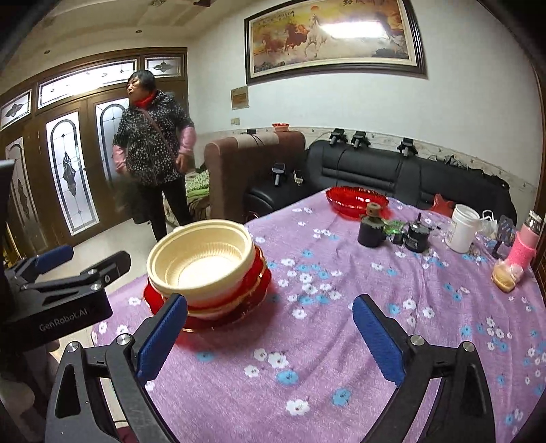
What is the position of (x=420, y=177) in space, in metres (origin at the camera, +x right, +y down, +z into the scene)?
(1.040, -0.403, 1.126)

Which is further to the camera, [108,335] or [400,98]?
[400,98]

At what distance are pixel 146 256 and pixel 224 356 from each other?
6.137ft

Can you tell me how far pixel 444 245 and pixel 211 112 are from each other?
3.07 meters

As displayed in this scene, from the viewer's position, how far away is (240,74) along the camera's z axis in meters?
1.96

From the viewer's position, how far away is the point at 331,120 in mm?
1616

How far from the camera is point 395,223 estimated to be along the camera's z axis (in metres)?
0.47

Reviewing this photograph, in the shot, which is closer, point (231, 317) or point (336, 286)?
point (231, 317)

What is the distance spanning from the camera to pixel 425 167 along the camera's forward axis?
111.3cm

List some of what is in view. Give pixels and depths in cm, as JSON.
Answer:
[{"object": "red dish", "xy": [357, 199], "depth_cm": 65.1}, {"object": "dark jar", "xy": [370, 230], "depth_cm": 42.1}]

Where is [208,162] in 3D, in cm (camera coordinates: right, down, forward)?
(-42.7, -51.0, 136.1)

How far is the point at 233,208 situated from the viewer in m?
1.52

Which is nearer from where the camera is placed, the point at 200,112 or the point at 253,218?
the point at 253,218

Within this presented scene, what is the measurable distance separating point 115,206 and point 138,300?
2.81 metres

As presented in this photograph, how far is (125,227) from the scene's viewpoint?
230.6cm

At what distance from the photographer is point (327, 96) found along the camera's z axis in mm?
1530

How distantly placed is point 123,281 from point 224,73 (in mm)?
2678

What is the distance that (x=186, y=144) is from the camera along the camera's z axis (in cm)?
125.6
